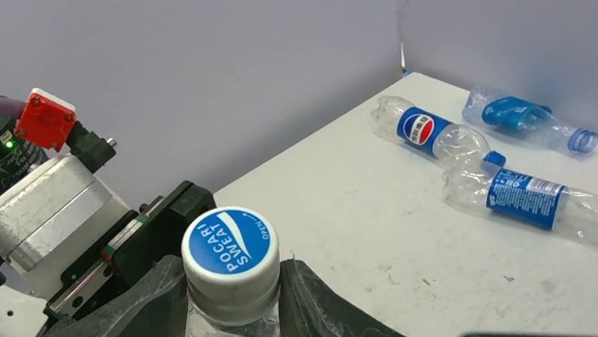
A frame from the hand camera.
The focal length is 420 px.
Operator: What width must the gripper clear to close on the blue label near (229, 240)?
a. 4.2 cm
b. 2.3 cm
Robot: b.
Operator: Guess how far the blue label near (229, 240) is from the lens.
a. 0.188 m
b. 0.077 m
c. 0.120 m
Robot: c.
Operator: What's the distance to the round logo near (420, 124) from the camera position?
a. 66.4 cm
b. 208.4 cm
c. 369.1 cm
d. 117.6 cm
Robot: a.
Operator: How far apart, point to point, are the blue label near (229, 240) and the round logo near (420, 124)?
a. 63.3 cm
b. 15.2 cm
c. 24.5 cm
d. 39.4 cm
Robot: a.
